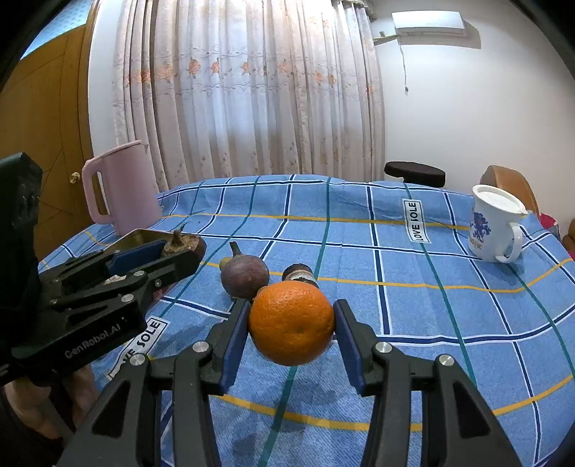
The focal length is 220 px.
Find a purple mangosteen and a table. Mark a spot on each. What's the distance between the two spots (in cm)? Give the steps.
Purple mangosteen: at (244, 275), depth ≈ 21.2 cm
Table: at (449, 323), depth ≈ 16.4 cm
Gap across the image ≈ 20.5 cm
Depth gap = 21.2 - 16.4 = 4.8 cm
Total distance = √(gap across the image² + depth gap²) = √(20.5² + 4.8²) = 21.1 cm
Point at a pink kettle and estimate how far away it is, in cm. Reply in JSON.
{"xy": [120, 190], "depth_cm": 38.6}
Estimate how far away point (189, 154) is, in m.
1.025
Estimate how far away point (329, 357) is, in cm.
16.2
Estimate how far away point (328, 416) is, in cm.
11.7
